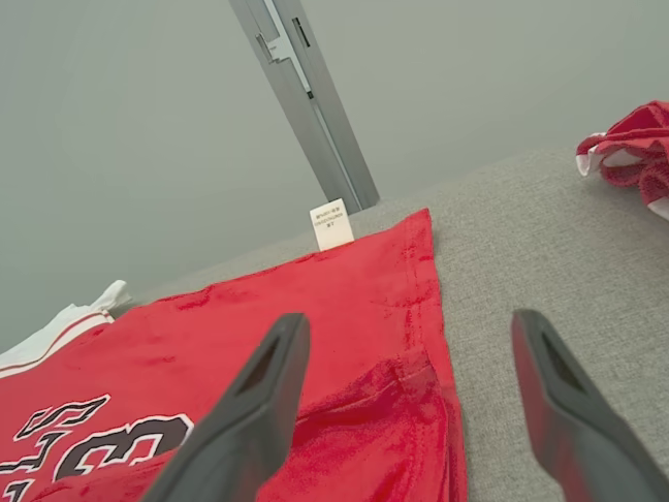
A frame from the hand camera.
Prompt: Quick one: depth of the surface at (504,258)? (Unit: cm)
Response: Maybe 28.2 centimeters.

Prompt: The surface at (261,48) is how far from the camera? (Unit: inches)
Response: Close to 22.8 inches.

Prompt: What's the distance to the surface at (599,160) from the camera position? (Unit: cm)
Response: It's about 28.8 centimeters away.

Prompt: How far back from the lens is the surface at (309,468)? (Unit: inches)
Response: About 8.1 inches from the camera.

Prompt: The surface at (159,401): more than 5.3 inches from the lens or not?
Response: Yes.

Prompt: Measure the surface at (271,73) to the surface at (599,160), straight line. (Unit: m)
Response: Around 0.405 meters, point to point.

